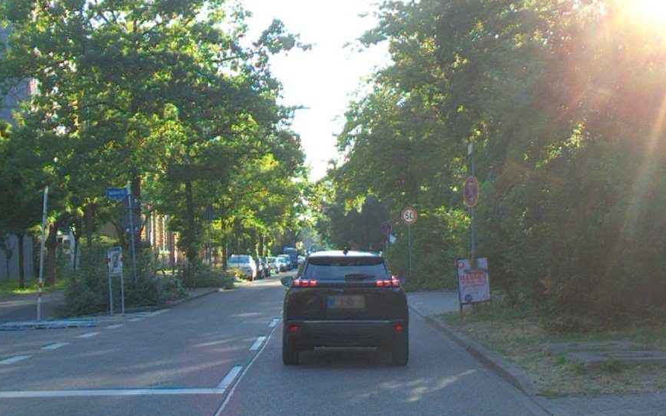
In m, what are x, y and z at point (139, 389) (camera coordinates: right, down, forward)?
(-2.25, 2.01, 14.31)

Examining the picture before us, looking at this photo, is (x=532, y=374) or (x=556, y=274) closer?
(x=532, y=374)

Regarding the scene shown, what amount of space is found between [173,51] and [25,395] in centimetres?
3093

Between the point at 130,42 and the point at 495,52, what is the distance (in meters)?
17.0

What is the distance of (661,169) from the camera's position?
1723cm

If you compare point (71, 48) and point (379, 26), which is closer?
point (71, 48)

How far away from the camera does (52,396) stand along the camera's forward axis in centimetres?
1381

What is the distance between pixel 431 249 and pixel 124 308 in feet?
80.1

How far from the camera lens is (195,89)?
1497 inches

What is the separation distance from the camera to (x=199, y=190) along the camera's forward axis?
203ft

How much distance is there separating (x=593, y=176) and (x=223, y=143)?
3430 cm

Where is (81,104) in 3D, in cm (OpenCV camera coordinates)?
(-784, -308, 3880)

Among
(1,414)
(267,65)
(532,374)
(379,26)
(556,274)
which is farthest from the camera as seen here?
(379,26)

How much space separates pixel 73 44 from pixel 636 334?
24.1 metres

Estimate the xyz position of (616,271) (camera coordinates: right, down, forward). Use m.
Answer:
(4.62, 0.97, 19.88)

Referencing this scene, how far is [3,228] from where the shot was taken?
61913 millimetres

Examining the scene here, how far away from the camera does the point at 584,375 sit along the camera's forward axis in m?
14.5

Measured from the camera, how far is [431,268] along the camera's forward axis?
48521 millimetres

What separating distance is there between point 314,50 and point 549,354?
24264 mm

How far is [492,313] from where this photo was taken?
2508 cm

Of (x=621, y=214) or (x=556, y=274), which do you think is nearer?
(x=621, y=214)

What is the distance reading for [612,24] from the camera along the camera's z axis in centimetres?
2084

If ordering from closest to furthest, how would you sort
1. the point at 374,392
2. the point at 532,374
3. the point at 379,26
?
the point at 374,392
the point at 532,374
the point at 379,26
